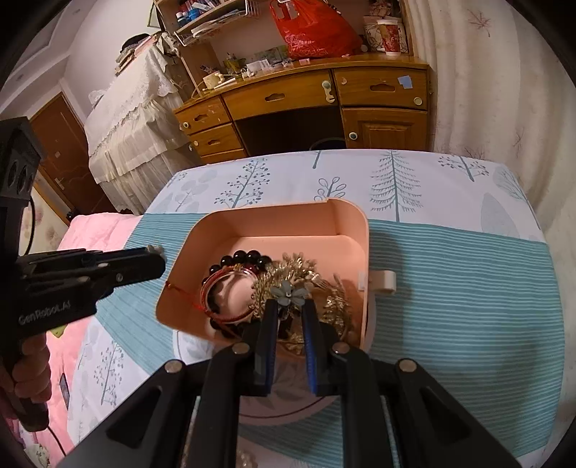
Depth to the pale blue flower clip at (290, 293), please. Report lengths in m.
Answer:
I'd say 0.129 m.
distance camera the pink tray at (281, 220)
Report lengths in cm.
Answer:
I'd estimate 21.2 cm.
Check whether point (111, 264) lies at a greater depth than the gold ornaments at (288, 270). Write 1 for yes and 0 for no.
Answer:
0
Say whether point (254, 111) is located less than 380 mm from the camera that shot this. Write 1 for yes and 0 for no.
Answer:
0
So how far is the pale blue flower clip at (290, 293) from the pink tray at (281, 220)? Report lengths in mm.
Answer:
They're about 99 mm apart.
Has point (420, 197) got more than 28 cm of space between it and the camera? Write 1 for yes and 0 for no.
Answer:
0
